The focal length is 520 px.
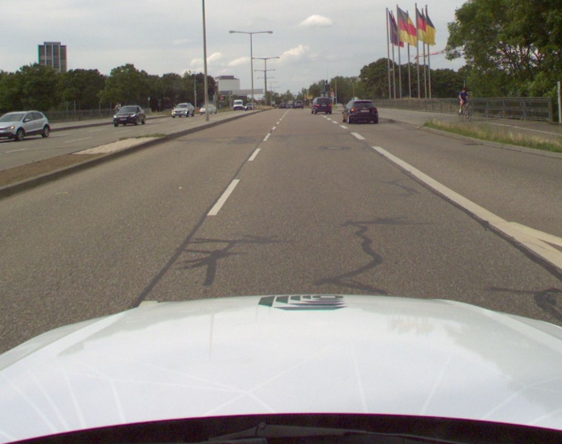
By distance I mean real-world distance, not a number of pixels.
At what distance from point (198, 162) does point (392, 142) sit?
24.4ft

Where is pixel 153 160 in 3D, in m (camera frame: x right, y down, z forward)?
(-3.20, -1.54, 13.11)

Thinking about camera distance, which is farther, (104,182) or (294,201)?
(104,182)

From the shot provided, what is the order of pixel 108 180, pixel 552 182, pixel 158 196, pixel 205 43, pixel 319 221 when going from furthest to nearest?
1. pixel 205 43
2. pixel 108 180
3. pixel 552 182
4. pixel 158 196
5. pixel 319 221

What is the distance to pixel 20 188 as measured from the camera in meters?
9.02

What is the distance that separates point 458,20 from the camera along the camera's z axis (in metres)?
23.3

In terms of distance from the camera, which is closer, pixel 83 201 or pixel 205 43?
pixel 83 201

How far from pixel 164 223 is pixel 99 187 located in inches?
127

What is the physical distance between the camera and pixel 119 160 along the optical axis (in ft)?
43.7

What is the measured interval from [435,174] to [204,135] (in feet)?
40.6

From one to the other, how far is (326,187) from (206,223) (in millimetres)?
2753

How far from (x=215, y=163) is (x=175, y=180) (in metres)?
2.34

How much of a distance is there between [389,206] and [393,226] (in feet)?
3.85

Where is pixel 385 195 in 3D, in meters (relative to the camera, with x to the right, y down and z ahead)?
(1.62, -0.42, 8.13)

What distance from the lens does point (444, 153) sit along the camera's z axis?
13.8 meters

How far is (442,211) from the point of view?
276 inches

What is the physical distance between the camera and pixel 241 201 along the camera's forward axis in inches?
311

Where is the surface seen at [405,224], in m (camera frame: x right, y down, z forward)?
(1.48, 0.01, 6.31)

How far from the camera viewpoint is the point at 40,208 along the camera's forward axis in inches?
303

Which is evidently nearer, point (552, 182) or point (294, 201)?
point (294, 201)

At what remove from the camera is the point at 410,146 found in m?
15.9

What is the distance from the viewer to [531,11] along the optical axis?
1756 centimetres

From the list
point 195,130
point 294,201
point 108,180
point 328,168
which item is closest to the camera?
point 294,201
